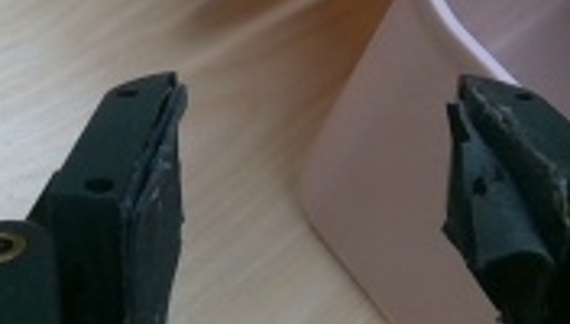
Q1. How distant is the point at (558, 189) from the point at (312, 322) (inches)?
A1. approximately 6.5 in

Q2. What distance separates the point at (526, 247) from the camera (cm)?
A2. approximately 8.2 cm

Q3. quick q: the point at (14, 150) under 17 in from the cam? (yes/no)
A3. yes

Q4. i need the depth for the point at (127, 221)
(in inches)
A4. approximately 3.0 in

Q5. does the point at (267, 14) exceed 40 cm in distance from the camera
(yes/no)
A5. no

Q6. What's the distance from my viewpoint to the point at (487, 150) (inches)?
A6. approximately 3.9 in

